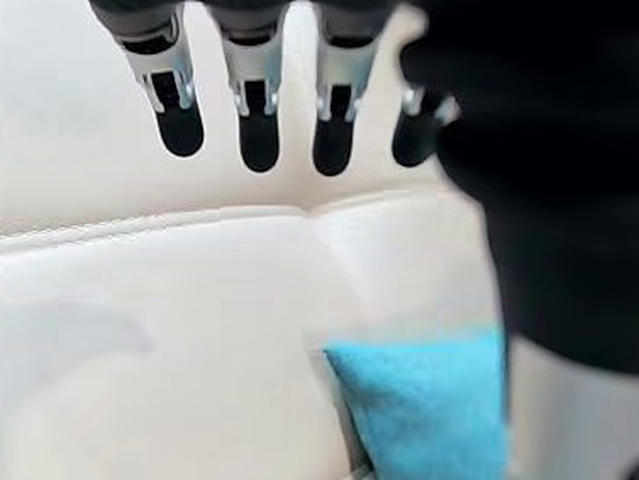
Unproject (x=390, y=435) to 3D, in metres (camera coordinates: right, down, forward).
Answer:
(0.044, 0.121, 0.325)

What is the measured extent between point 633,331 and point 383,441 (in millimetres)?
306

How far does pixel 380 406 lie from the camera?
0.326 metres

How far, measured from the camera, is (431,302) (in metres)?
0.393

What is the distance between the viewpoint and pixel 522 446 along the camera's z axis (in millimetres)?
57

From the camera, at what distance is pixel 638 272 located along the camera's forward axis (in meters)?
0.036

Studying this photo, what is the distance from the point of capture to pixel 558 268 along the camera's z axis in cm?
4.0

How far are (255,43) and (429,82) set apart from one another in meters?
0.103

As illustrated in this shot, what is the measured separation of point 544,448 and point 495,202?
0.093 feet

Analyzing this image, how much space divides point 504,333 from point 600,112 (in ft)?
0.091

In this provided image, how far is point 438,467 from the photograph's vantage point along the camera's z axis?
317mm

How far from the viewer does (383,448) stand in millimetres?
325

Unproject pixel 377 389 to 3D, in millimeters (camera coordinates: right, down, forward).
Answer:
(36, 93, 327)

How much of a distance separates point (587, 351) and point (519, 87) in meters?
0.025

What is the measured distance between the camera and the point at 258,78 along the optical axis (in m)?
0.170

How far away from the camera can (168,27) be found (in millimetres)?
118

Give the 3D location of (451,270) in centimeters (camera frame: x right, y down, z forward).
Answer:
(10.5, 2.4, 41.4)
